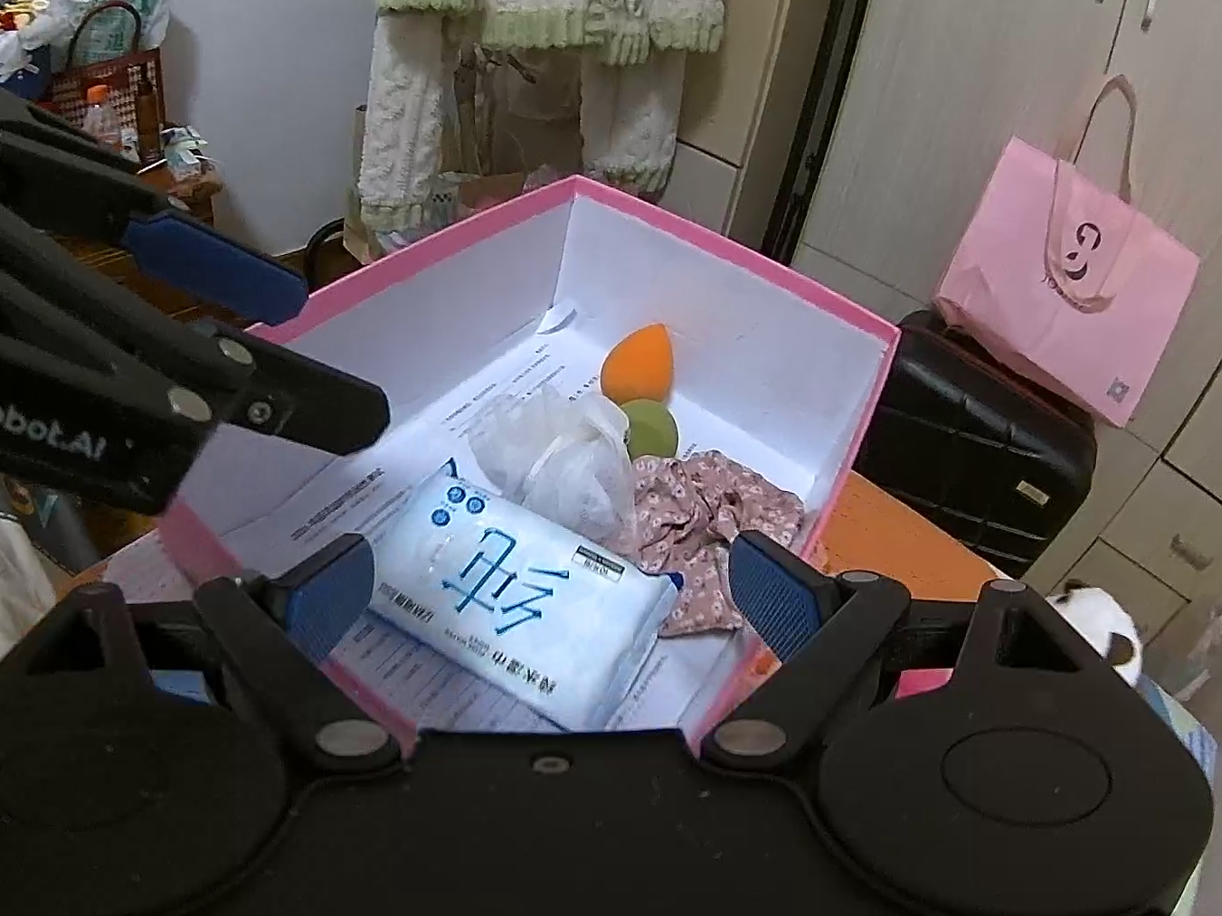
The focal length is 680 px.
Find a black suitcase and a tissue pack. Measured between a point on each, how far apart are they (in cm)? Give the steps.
Black suitcase: at (978, 453), depth ≈ 72.3 cm
Tissue pack: at (525, 611), depth ≈ 26.2 cm
Offset in the image plane ≈ 54.9 cm
Depth offset = 72.3 - 26.2 = 46.1 cm
Total distance = √(offset in the image plane² + depth offset²) = √(54.9² + 46.1²) = 71.7 cm
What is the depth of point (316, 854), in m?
0.042
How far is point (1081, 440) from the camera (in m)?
0.671
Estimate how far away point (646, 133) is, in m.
1.144
